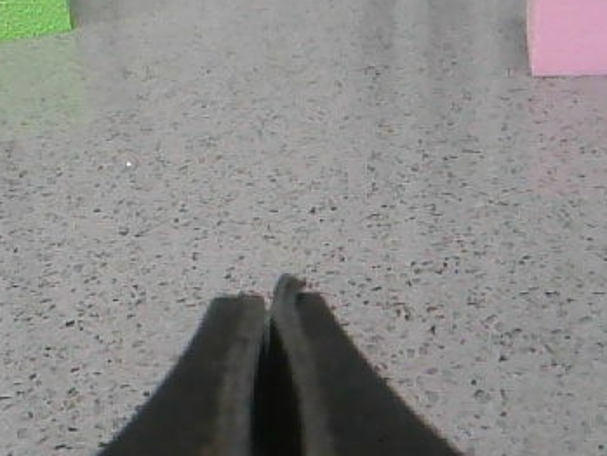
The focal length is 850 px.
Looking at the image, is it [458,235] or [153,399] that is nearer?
[153,399]

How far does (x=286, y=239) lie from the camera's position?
0.279 meters

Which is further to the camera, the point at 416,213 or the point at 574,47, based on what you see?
the point at 574,47

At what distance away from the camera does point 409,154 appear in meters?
0.321

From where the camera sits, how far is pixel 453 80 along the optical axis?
376mm

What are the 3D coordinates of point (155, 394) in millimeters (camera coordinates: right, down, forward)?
(-15, 17, 90)

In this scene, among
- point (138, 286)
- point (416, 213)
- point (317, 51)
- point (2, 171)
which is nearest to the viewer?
point (138, 286)

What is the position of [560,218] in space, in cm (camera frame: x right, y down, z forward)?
(8.1, -0.3, 27.4)

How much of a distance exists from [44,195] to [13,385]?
0.349ft

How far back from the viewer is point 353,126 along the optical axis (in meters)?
0.346

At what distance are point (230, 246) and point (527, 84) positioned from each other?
16.2 cm

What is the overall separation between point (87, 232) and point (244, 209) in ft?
0.179

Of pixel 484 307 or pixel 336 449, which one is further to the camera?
pixel 484 307

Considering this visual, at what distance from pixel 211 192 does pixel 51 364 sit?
3.76 inches

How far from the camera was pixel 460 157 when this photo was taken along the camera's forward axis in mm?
315

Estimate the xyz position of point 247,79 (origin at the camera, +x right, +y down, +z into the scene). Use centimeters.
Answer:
(-2.7, -7.1, 40.2)

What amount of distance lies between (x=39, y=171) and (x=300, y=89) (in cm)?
12.2

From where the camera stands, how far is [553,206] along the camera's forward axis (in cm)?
28.1

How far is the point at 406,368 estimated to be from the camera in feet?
0.729

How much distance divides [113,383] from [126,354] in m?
0.012

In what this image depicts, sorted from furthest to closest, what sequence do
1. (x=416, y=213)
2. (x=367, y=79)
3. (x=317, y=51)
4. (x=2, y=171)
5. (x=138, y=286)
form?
(x=317, y=51)
(x=367, y=79)
(x=2, y=171)
(x=416, y=213)
(x=138, y=286)

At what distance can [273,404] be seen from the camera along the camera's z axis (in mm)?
106

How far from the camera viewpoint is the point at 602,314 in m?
0.233
